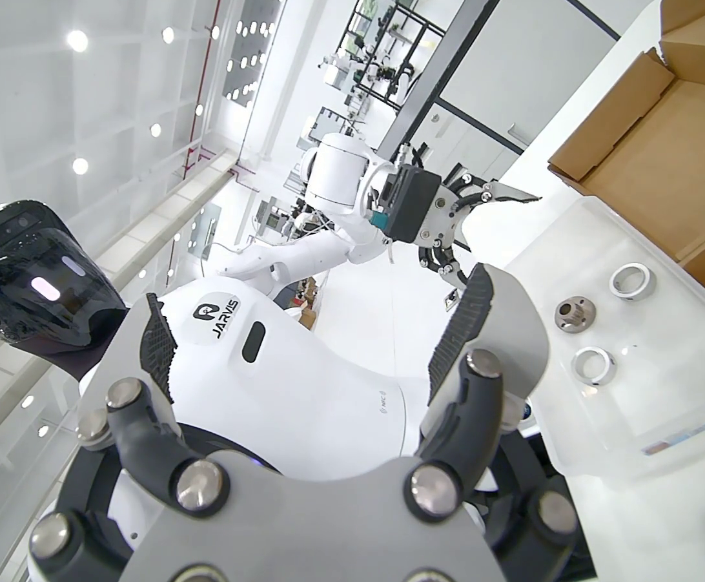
farthest of the spot at pixel (338, 85) and the spot at pixel (20, 363) = the spot at pixel (338, 85)
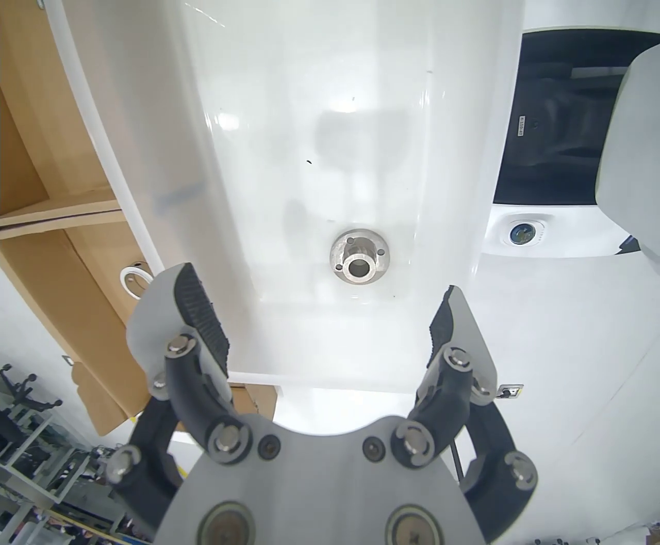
farthest of the spot at pixel (68, 433) and the spot at pixel (572, 234) = the spot at pixel (68, 433)
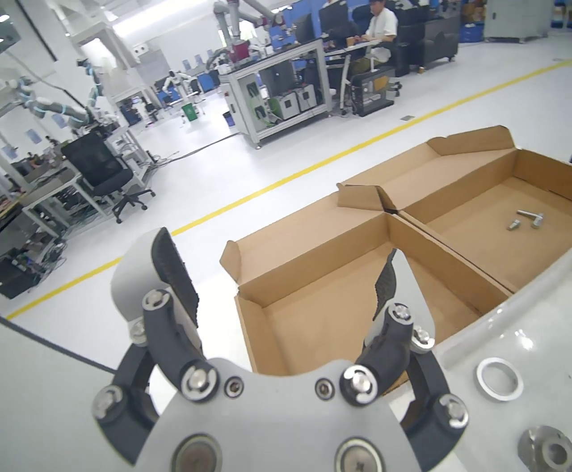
farthest of the spot at pixel (279, 23) and the spot at pixel (300, 255) = the spot at pixel (279, 23)
